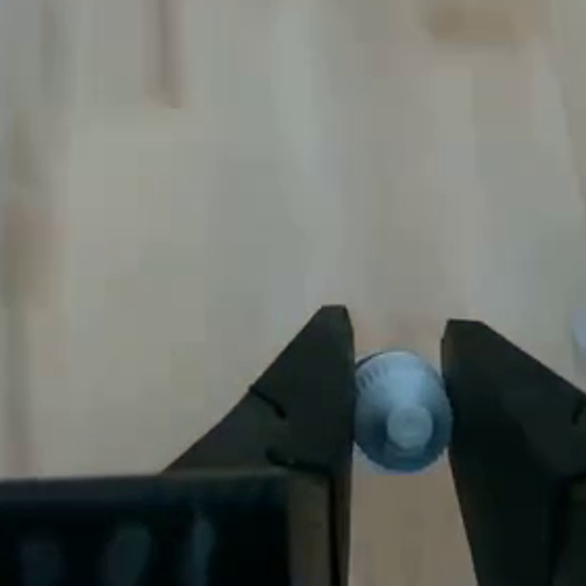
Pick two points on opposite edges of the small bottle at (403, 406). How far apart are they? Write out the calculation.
True size: about 1.6 cm
Edges: (403, 351), (403, 472)
Size in the image = 472 - 351 = 121 px
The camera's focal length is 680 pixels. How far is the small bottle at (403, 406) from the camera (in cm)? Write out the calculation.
Distance = focal length * true size / size in the image = 680 * 1.6 / 121 = 9.0 cm
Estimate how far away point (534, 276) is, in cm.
21.3
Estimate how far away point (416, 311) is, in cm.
21.1
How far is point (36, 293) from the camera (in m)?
0.22
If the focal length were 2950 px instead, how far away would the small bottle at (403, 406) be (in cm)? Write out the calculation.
Distance = focal length * true size / size in the image = 2950 * 1.6 / 121 = 39.0 cm
